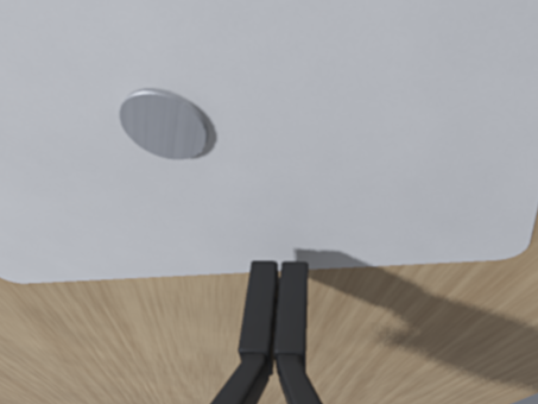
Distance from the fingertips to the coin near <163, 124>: 62 mm.
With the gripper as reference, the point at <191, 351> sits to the left.
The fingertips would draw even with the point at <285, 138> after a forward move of 8 mm.
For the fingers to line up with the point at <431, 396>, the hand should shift 89 mm to the right.
